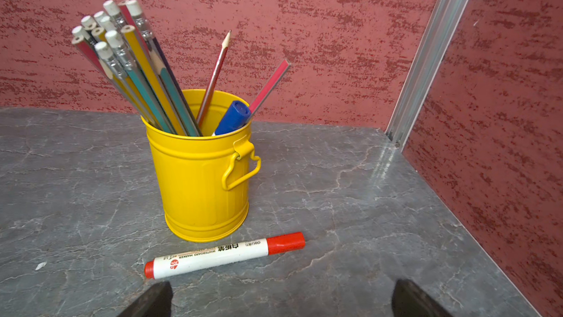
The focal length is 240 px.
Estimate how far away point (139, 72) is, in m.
0.143
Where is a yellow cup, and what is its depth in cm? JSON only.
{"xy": [202, 166], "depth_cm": 19.1}
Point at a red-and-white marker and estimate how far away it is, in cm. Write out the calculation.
Position in the image: (169, 265)
Edges: (144, 270), (304, 241)
Span in the image = sqrt((304 - 144)**2 + (270 - 241)**2) = 163 px
Real span ~ 14.6 cm
Distance = focal length * real span / span in the image = 240 * 14.6 / 163 = 21.5 cm
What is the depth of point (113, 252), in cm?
22.8
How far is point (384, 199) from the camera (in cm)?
32.0
